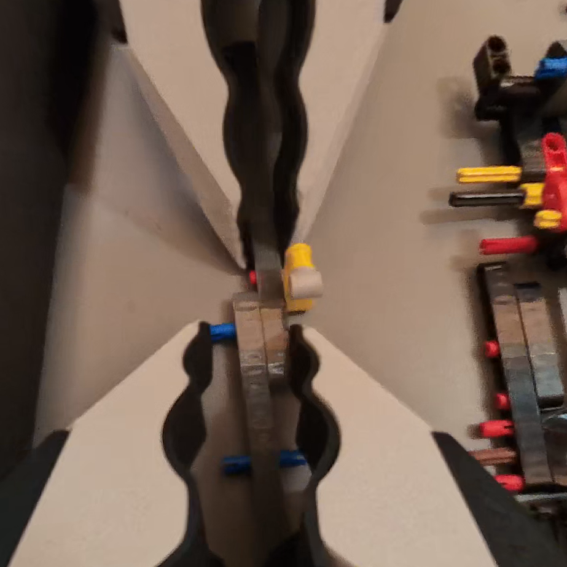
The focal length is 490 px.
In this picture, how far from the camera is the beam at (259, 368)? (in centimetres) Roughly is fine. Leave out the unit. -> 14
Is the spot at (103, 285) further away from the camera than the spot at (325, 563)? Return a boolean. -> true
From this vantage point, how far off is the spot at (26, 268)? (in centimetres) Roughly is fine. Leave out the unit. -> 14
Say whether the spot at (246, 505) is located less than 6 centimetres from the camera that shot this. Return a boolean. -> false
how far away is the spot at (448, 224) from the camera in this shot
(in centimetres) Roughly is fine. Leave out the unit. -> 17
